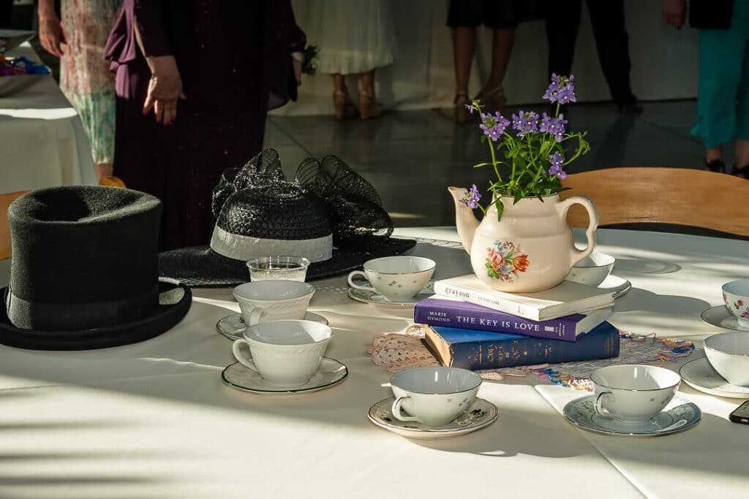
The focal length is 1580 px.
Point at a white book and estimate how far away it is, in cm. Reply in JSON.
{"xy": [527, 301], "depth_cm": 187.5}
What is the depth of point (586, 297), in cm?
187.7
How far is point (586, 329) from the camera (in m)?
1.883
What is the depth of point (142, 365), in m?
1.895
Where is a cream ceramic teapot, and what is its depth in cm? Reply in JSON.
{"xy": [523, 241], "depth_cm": 190.3}
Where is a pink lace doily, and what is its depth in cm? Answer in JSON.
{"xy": [558, 374], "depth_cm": 183.5}
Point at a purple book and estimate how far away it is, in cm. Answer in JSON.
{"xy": [505, 321], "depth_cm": 186.5}
